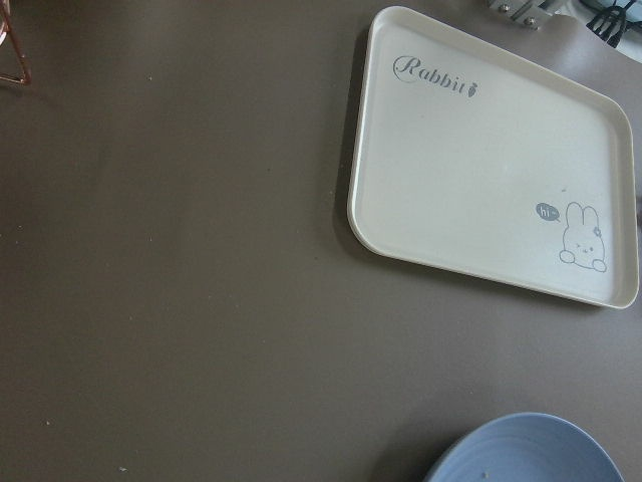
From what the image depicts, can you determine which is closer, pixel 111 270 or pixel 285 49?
pixel 111 270

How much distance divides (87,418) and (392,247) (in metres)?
0.233

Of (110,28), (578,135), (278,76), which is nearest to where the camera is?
(110,28)

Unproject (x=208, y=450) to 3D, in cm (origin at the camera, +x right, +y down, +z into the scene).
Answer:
(-7.0, 12.7, 28.7)

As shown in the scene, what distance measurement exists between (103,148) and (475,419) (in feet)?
1.091

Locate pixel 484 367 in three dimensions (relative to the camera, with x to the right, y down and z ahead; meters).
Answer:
(0.131, 0.099, 0.375)

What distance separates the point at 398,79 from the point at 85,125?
24.7cm

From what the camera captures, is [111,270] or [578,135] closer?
[111,270]

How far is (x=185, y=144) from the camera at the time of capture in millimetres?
320

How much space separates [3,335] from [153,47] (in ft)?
0.683

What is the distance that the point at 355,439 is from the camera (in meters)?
0.323

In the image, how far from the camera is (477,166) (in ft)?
1.352

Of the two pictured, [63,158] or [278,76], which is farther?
[278,76]

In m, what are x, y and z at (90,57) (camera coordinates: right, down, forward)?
(-0.152, -0.123, 0.307)

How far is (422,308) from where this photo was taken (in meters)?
0.364

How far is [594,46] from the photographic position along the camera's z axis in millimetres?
513

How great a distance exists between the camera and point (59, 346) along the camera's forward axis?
0.882ft

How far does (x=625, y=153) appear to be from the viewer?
48.9 cm

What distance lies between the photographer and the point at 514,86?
44.9cm

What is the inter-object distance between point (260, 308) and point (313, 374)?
58mm

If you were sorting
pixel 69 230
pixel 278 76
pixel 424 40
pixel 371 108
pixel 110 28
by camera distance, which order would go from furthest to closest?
1. pixel 424 40
2. pixel 371 108
3. pixel 278 76
4. pixel 110 28
5. pixel 69 230

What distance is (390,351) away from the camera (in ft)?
1.138

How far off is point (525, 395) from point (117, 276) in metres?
0.326
